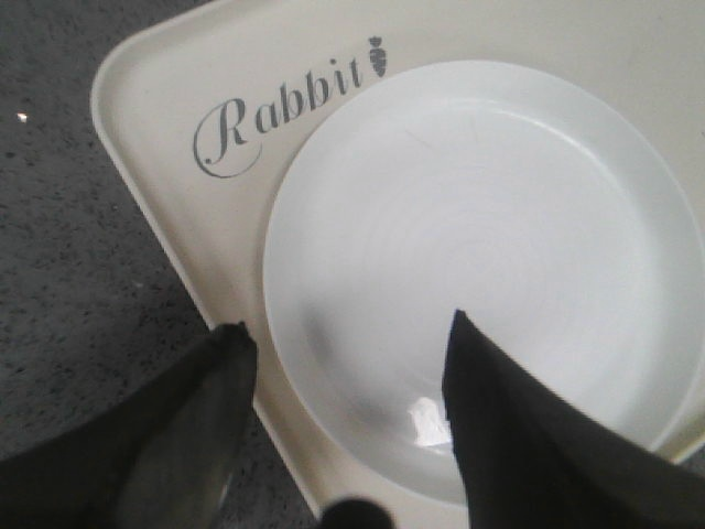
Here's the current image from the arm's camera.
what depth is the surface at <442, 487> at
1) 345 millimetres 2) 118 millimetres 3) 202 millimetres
3)
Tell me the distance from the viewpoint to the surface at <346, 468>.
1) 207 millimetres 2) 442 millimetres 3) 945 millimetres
1)
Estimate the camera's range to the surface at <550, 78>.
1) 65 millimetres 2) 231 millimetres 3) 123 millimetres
2)
